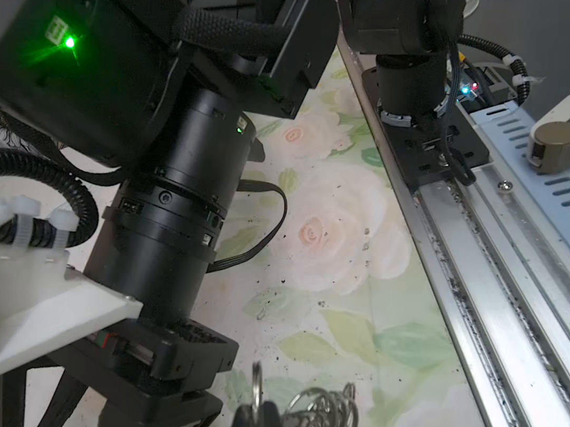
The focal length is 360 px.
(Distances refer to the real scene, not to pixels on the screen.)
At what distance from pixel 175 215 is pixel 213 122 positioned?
46mm

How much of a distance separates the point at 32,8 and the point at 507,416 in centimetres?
28.9

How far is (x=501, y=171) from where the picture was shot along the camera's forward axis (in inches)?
12.61

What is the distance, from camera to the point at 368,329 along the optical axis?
0.876 feet

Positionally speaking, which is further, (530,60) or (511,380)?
(530,60)

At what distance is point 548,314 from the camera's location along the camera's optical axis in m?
0.240

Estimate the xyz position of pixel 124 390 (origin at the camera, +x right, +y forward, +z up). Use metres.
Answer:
(-0.064, 0.137, -0.066)

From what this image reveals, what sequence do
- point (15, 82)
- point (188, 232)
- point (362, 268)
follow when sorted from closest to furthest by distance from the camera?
point (15, 82) < point (188, 232) < point (362, 268)

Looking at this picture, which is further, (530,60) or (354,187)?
(530,60)

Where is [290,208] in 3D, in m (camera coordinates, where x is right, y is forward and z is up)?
(0.004, 0.374, 0.005)

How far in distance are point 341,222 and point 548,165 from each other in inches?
6.52

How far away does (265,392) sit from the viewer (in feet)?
0.847

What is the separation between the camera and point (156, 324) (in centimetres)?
15.3

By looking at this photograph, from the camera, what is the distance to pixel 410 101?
0.365 m

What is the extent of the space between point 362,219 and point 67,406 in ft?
0.852

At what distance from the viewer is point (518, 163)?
32.1cm

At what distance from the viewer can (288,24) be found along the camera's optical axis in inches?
6.80

